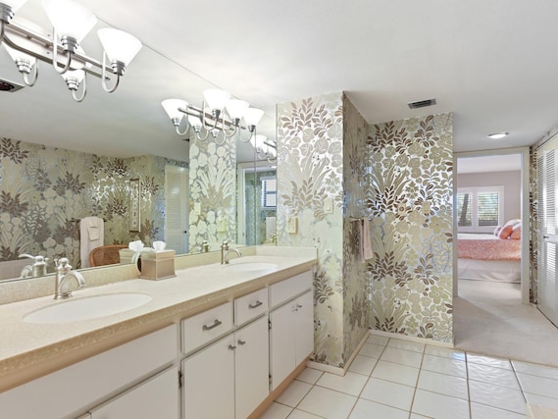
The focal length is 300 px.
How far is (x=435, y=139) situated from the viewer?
296 centimetres

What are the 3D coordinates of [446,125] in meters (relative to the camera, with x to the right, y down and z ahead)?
(1.60, -0.80, 2.91)

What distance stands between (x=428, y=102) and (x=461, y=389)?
2233 mm

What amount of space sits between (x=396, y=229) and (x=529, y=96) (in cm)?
153

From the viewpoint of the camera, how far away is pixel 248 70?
2008 millimetres

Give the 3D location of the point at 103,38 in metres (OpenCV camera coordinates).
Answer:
(-0.84, -0.82, 1.44)

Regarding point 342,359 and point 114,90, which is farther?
point 342,359

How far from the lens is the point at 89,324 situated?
936mm

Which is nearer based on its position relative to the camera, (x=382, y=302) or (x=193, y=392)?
(x=193, y=392)

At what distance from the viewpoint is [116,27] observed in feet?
5.02

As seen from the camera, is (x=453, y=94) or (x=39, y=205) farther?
(x=453, y=94)

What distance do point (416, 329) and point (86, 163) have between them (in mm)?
3072

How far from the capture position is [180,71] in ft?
6.38

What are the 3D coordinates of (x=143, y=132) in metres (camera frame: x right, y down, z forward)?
(-0.81, -0.46, 1.80)

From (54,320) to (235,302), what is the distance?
0.77m

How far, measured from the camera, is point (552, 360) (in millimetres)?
2553

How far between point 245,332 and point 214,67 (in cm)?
164

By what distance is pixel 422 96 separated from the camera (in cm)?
249

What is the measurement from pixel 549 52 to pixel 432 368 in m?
2.32

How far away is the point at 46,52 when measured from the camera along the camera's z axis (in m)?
1.32

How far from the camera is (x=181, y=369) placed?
1.22 metres

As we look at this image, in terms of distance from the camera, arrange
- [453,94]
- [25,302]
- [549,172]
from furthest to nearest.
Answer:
[549,172], [453,94], [25,302]

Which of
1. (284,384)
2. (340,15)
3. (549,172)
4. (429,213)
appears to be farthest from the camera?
(549,172)
